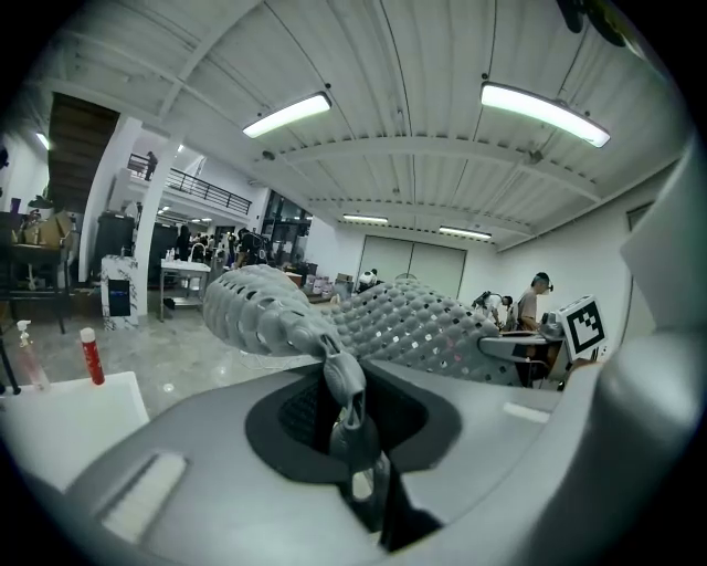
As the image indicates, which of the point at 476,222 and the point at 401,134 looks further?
the point at 476,222

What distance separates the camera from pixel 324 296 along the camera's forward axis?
5674 millimetres

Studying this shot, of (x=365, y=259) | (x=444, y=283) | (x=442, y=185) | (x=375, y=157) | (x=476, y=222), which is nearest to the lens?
(x=375, y=157)

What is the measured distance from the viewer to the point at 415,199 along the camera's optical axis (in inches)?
127.12

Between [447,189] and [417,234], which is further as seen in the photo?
[417,234]

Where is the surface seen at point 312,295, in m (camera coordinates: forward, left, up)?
(5.209, 1.165, -0.531)

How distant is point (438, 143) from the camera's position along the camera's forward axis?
4.850 feet

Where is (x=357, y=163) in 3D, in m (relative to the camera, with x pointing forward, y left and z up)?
(2.430, -0.144, 1.921)

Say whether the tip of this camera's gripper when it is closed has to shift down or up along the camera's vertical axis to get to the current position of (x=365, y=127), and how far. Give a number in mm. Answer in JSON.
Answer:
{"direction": "up", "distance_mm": 1919}

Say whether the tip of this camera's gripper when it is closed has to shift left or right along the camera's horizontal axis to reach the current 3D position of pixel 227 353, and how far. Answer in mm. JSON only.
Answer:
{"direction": "left", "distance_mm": 1372}

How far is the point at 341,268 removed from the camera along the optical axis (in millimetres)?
5755

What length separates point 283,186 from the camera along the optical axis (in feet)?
11.283

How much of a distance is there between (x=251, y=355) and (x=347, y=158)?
10.196ft

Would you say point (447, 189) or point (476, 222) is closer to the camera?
point (447, 189)

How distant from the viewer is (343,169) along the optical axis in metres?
2.695

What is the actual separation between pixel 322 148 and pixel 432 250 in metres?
4.187

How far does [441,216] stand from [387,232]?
2.116 m

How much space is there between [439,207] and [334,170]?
93.36 inches

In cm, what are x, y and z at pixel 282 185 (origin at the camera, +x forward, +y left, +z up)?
(340.3, 153.1, 217.0)

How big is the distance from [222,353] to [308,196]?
13.324ft

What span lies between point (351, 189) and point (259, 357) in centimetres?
355.8

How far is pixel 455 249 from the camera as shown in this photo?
4563 millimetres

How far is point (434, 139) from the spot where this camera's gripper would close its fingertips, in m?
2.399

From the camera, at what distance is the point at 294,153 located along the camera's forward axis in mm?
2254

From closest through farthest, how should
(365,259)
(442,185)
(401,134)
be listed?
(401,134)
(442,185)
(365,259)

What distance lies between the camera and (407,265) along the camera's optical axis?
5.121 meters

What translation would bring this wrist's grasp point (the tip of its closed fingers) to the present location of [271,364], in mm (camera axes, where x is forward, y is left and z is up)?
(1496, 851, -877)
